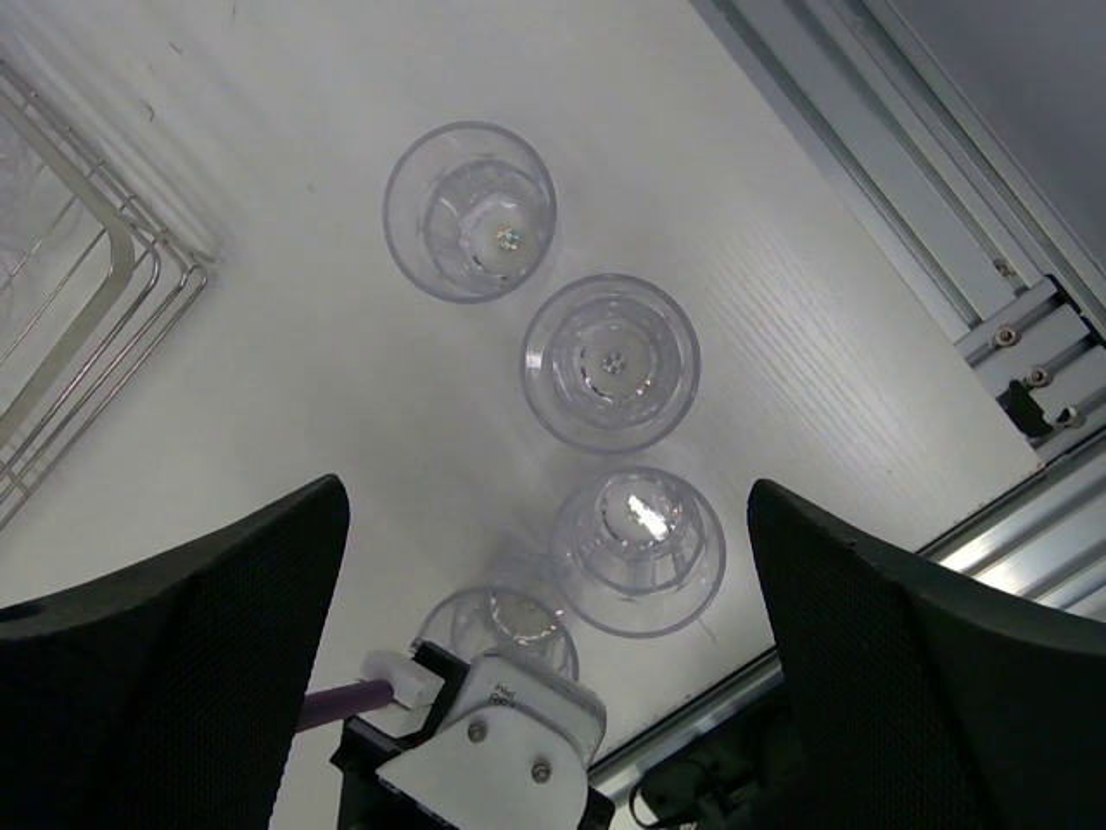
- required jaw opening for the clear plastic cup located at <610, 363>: 10.3 cm
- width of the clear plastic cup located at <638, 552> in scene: 10.4 cm
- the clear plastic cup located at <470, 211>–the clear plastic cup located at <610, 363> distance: 12.1 cm
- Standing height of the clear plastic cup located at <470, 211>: 7.6 cm
